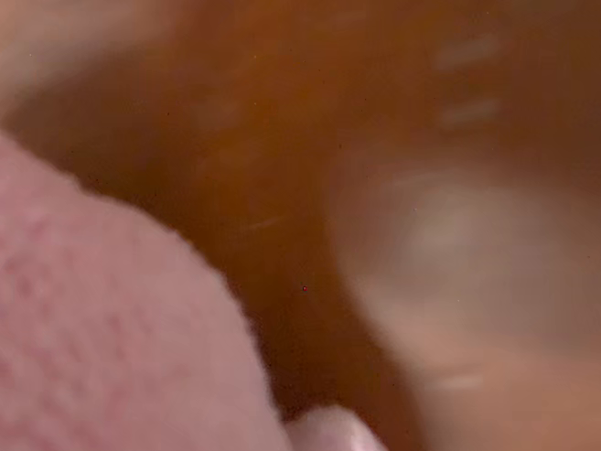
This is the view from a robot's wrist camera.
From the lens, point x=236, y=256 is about 10.6 cm away.
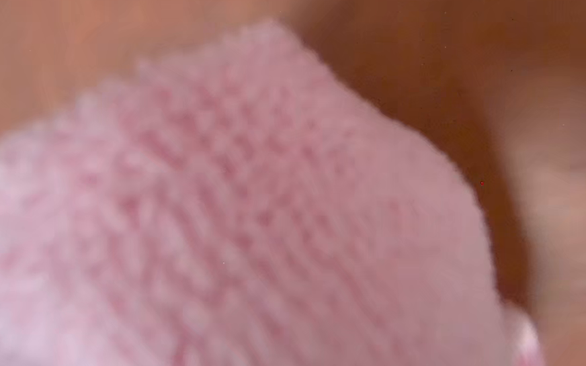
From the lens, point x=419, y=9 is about 9.2 cm away.
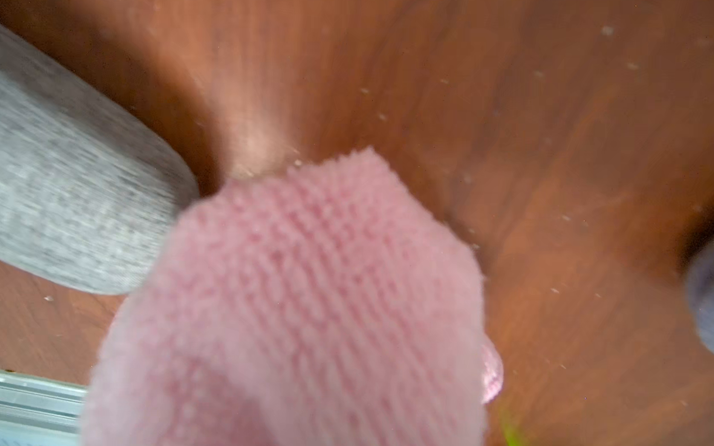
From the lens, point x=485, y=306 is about 14.3 cm away.
